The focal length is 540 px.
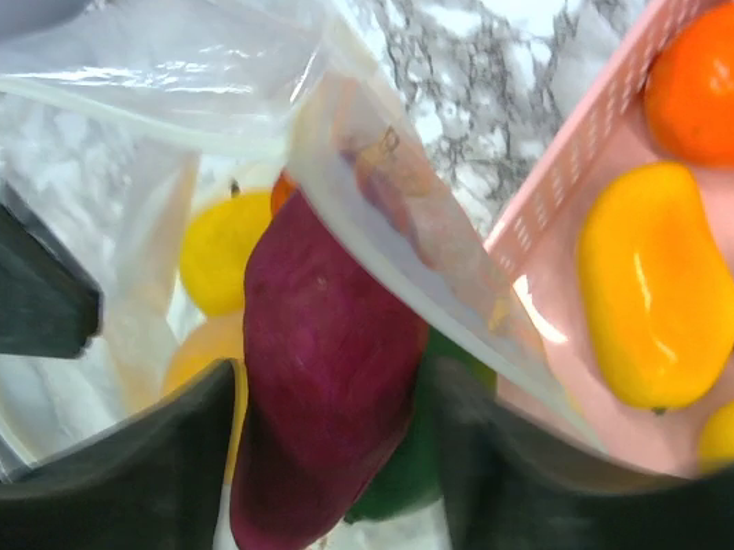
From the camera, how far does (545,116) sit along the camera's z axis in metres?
0.330

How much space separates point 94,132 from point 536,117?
349 millimetres

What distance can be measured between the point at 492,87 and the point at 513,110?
2.1 cm

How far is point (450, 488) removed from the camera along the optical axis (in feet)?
0.385

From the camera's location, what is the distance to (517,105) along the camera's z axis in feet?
1.104

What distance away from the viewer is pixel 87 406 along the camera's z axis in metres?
0.414

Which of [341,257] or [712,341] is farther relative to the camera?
[712,341]

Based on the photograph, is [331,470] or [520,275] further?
[520,275]

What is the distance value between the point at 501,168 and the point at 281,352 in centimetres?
24.9

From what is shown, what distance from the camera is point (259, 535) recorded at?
0.450 ft

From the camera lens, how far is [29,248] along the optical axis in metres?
0.107

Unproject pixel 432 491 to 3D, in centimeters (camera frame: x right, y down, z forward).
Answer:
(1.9, 6.3, 15.4)

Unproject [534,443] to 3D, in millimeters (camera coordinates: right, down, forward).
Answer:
(26, 27, 84)

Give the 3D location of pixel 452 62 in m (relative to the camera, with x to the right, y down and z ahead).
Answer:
(0.055, -0.136, 0.354)

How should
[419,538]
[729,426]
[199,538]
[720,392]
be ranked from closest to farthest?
[199,538] < [729,426] < [720,392] < [419,538]

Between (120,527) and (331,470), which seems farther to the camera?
(331,470)

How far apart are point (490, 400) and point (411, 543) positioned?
0.256m

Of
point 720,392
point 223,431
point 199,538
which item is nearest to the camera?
point 199,538

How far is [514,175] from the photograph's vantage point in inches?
13.04

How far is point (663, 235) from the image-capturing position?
0.251 m

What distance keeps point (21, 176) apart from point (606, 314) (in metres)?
0.480

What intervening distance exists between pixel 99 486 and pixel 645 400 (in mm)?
251

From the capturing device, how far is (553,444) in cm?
8.4
